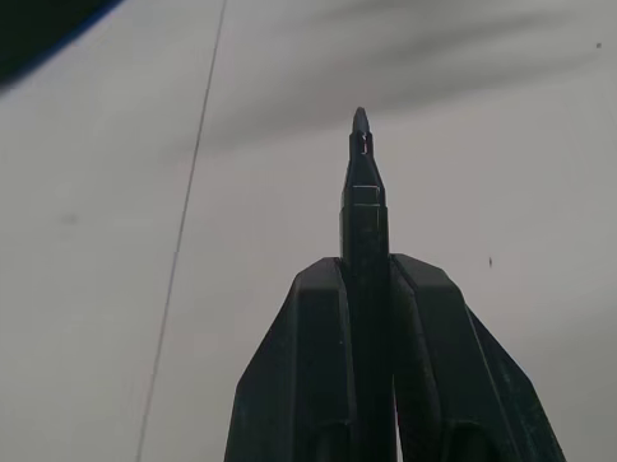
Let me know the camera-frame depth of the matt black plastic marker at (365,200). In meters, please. It's 0.095 meters away.
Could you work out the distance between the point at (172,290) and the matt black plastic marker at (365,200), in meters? ~0.185 meters
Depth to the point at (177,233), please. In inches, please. I'd say 10.9 inches.
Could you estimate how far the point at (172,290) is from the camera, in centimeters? The point at (172,290) sits about 25.8 centimeters away.
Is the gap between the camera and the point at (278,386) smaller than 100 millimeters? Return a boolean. true
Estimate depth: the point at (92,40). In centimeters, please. 43.2 centimeters or so.
